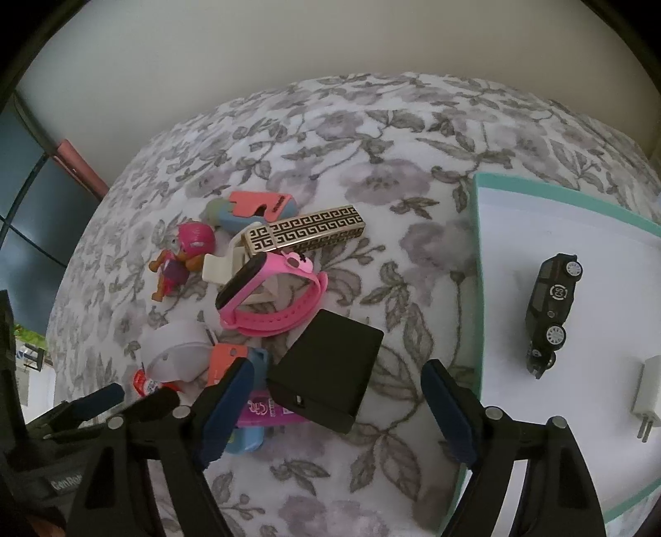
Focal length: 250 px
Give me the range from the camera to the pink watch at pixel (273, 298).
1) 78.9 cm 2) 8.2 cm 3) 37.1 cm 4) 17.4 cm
4
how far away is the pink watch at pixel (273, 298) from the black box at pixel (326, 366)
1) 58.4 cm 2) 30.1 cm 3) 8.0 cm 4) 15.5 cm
3
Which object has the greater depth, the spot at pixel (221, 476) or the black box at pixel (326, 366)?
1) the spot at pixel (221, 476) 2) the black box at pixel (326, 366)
1
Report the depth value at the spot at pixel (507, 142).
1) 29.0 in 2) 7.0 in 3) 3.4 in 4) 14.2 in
2
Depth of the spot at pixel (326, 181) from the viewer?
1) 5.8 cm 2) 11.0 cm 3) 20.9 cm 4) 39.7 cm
3
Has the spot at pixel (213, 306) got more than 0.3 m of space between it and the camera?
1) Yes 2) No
2
